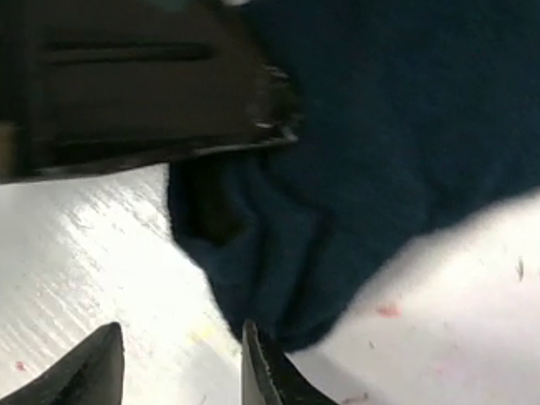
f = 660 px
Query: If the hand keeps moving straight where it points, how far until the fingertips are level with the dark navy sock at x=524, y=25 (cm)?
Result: About 6.3 cm.
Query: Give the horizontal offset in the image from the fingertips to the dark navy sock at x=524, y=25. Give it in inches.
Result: 3.2 in to the right.
